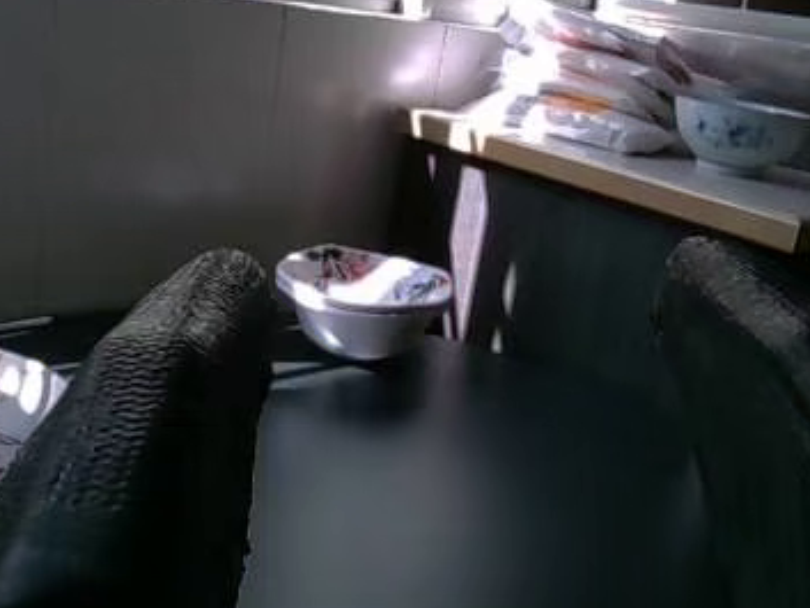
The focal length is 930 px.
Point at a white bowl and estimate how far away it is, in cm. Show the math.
Pixel: (733, 134)
Opposite edges: (676, 128), (799, 145)
Size in the image = √((799 - 676)² + (145 - 128)²) = 124 px
Actual size ≈ 10.1 cm
Distance from the camera = focal length · actual size / size in the image = 930 · 10.1 / 124 = 75.8 cm
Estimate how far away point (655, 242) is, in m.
0.729
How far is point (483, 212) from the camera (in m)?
0.833
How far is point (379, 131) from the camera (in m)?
0.902
